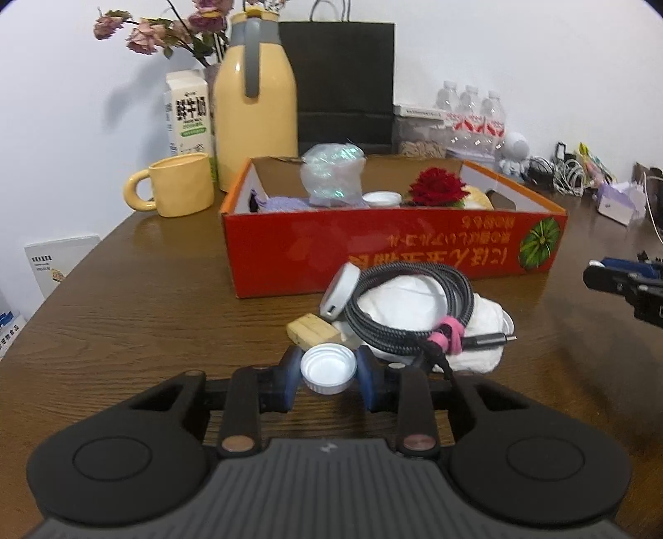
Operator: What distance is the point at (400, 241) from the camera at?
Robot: approximately 23.0 centimeters
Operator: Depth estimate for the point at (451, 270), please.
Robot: approximately 21.2 centimeters
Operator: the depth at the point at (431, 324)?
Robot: approximately 18.5 centimeters
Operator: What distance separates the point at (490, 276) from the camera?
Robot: approximately 26.9 centimeters
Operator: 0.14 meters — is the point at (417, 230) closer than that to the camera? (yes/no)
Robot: no
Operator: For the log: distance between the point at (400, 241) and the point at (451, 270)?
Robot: approximately 4.5 centimeters
